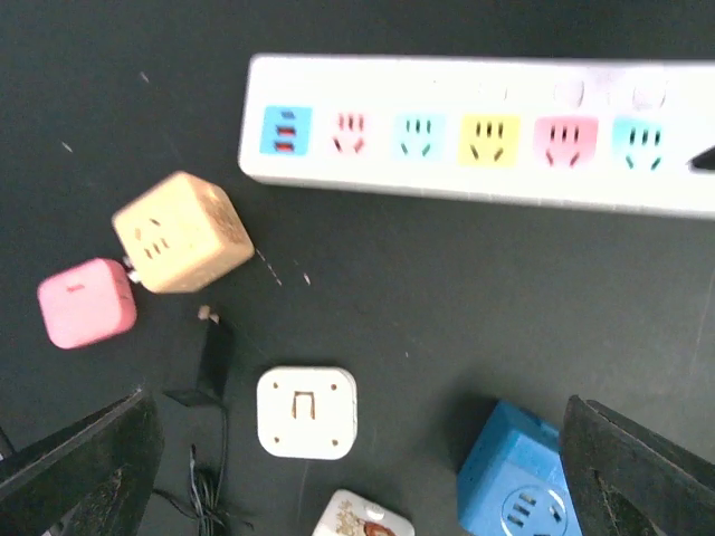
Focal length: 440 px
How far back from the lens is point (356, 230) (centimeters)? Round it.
Point (356, 230) sits about 30 centimeters away.

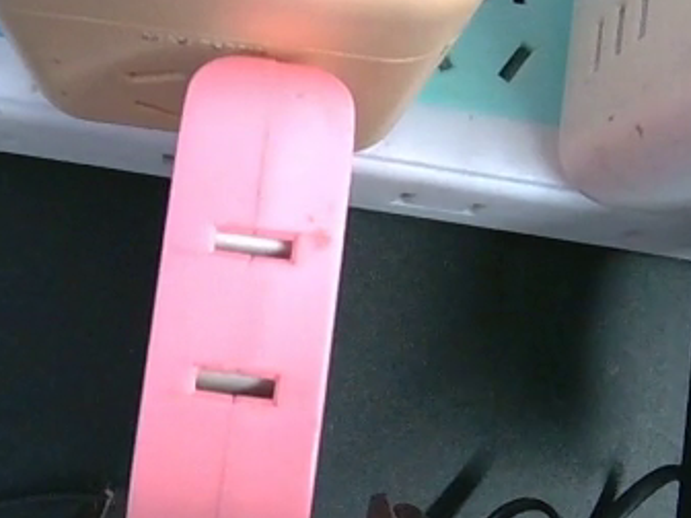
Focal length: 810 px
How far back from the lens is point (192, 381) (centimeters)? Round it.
Point (192, 381) sits about 8 centimeters away.

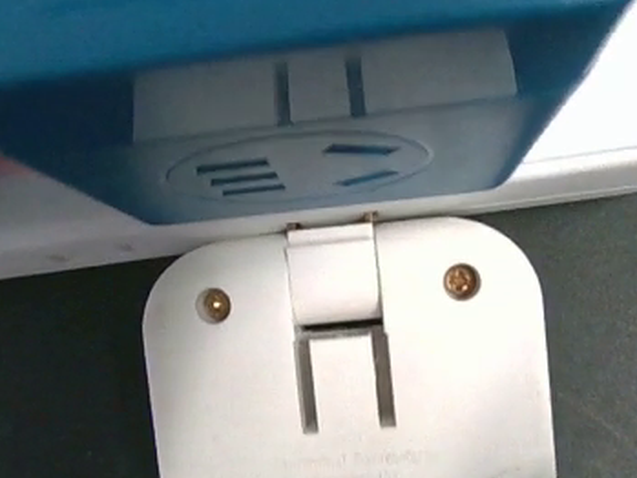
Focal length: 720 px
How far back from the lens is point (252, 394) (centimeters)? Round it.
Point (252, 394) sits about 12 centimeters away.

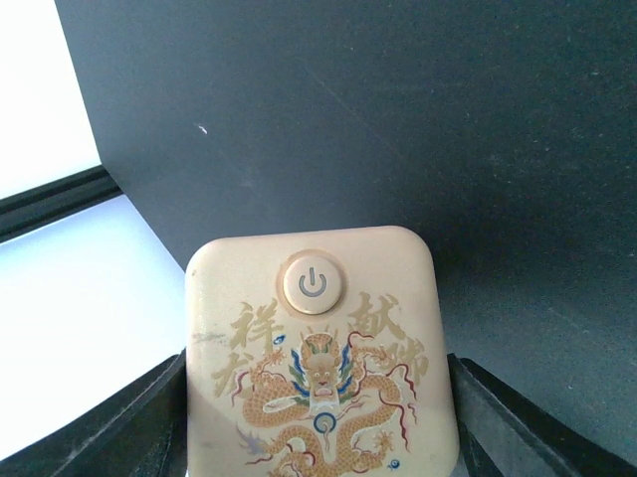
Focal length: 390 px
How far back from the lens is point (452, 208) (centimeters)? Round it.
Point (452, 208) sits about 11 centimeters away.

